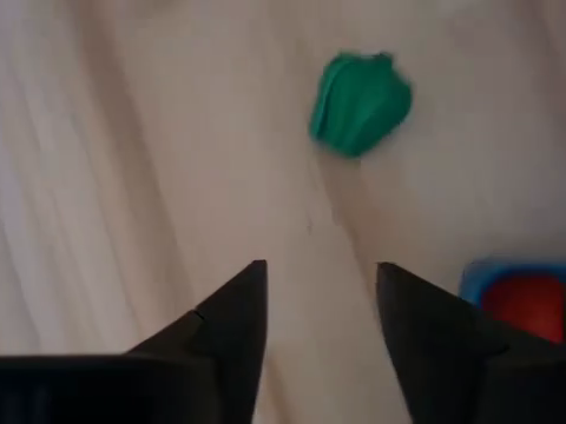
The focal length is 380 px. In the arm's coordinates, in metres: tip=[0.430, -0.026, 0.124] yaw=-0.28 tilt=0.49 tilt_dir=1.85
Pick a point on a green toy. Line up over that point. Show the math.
Green toy: at (362, 104)
Going straight down, the gripper lands at: (364, 259)
Gap right in the image ≈ 0.005 m
Gap up in the image ≈ 0.081 m
Image right, in the arm's axes = (cos(yaw), sin(yaw)) = (cos(-0.28), sin(-0.28)) = (0.961, -0.276)
Image up, in the arm's axes = (-sin(yaw), cos(yaw)) = (0.276, 0.961)
Move = gap right * image right + gap up * image up = 0.005 * (0.961, -0.276) + 0.081 * (0.276, 0.961) = (0.027, 0.076) m
Target = tip + move = (0.430, -0.026) + (0.027, 0.076) = (0.457, 0.050) m
Distance to move = sqrt(0.027^2 + 0.076^2) = 0.081 m
Lined up before moving (within 0.02 m)? 0.081 >= 0.02, so no
